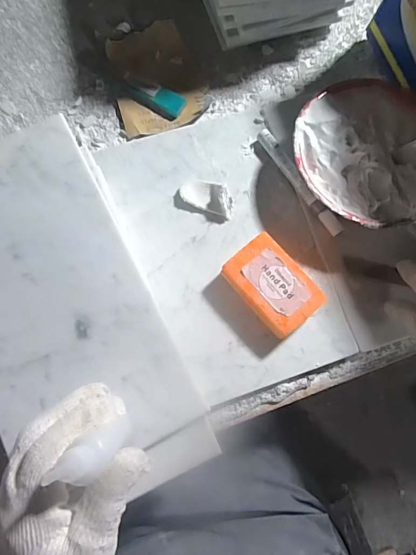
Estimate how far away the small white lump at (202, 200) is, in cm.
39.6
